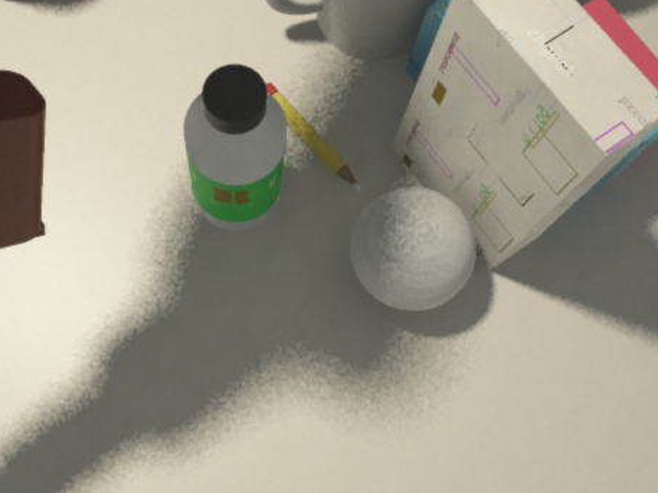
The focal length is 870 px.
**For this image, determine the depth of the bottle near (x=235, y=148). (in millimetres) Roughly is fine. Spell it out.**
Four hundred nine millimetres.

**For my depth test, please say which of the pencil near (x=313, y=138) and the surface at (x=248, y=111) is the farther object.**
The pencil near (x=313, y=138).

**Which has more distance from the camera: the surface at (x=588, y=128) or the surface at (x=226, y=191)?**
The surface at (x=226, y=191).

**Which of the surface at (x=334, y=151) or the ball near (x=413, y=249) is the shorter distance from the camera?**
The ball near (x=413, y=249).

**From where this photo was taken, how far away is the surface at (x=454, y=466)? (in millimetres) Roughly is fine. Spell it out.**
Four hundred seventy-seven millimetres.

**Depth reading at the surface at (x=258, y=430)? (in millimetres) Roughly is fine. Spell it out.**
Four hundred seventy-two millimetres.

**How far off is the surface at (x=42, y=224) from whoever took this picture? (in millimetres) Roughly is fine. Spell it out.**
Three hundred thirty-three millimetres.

